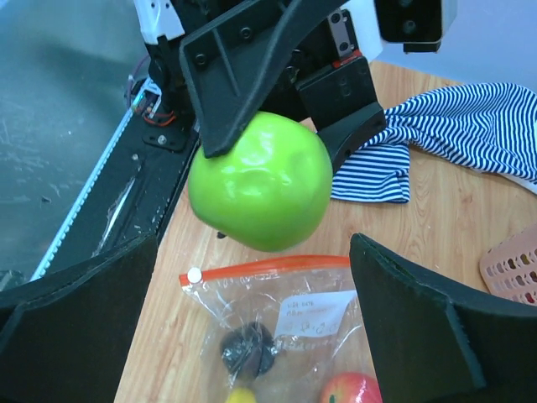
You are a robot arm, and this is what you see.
In what sideways direction, relative to this photo, does the white label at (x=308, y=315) have to be moved to line up with the gripper? left
Would a straight-line move of 50 centimetres from the gripper's fingertips be enough to reach the red apple? Yes or no? yes
To put the white label at the red apple, which way in the frame must it move? Answer with up or down. down
